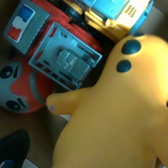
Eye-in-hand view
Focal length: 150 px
Prompt: What's the camera depth reading for the surface at column 155, row 83? Use millimetres. A rough figure will do.
Response: approximately 91 millimetres

Prompt: Could you work out the distance between the surface at column 155, row 83 and the round red toy at column 17, row 88? Use millimetres. A rough figure will do.
Response: approximately 120 millimetres

Prompt: Work out how far the smooth yellow toy at column 134, row 107 is from the surface at column 69, row 15. Use millimetres. A rough figure will do.
Response: approximately 103 millimetres

Prompt: Range to the round red toy at column 17, row 88? Use millimetres. A rough figure will do.
Response: approximately 147 millimetres

Prompt: In this picture, how far from the camera is the smooth yellow toy at column 134, row 107? Use millimetres. A rough figure will do.
Response: approximately 85 millimetres

Prompt: Between the surface at column 11, row 23 and the surface at column 142, row 105, what's the distance? Use millimetres. A rough figure will do.
Response: approximately 126 millimetres

Prompt: The surface at column 42, row 144 is how far from the camera? Use millimetres. A rough figure will do.
Response: approximately 156 millimetres

Prompt: Quick one: the surface at column 69, row 15 or the surface at column 142, row 105, which is farther out from the camera?
Response: the surface at column 69, row 15

